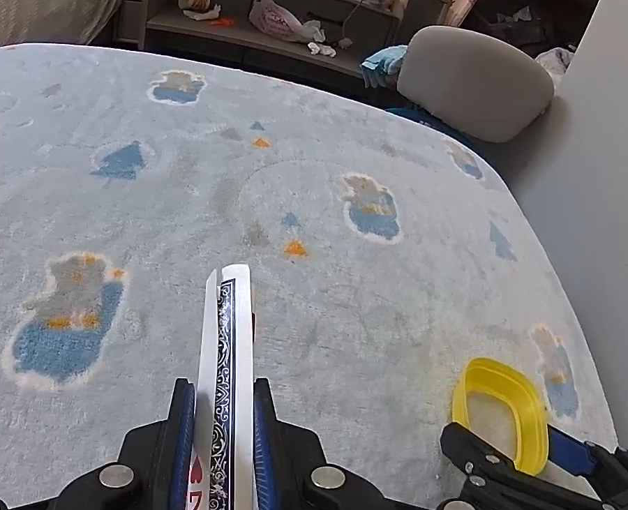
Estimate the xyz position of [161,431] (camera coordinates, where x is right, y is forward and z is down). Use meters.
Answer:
(-0.033, 0.086, 0.039)

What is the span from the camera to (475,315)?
0.998ft

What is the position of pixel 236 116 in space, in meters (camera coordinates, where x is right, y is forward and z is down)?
(-0.069, 0.391, -0.133)

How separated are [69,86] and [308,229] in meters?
0.275

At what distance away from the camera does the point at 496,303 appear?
0.326 m

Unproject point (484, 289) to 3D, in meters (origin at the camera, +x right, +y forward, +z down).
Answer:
(0.141, 0.333, 0.025)

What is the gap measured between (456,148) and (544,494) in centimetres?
46.8

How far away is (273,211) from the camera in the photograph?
11.93 inches

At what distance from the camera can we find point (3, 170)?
242 mm

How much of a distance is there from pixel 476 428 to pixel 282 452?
19.0 centimetres

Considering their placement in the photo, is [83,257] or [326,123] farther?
[326,123]

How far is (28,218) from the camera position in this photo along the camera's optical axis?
22.1 centimetres

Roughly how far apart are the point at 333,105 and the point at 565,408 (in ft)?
1.290

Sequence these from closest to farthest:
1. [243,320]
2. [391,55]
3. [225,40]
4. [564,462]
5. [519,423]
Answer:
[243,320] < [564,462] < [519,423] < [391,55] < [225,40]

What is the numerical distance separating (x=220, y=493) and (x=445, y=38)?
2.742 ft

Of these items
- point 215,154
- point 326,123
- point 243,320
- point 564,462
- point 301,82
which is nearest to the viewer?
point 243,320

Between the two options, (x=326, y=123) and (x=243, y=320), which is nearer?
(x=243, y=320)

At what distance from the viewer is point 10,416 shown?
14.2 centimetres

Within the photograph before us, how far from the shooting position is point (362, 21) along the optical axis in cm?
131.6

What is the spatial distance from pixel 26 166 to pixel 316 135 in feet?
0.869

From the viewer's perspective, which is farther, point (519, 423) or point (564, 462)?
point (519, 423)

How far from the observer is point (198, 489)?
0.318 feet

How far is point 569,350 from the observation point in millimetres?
325
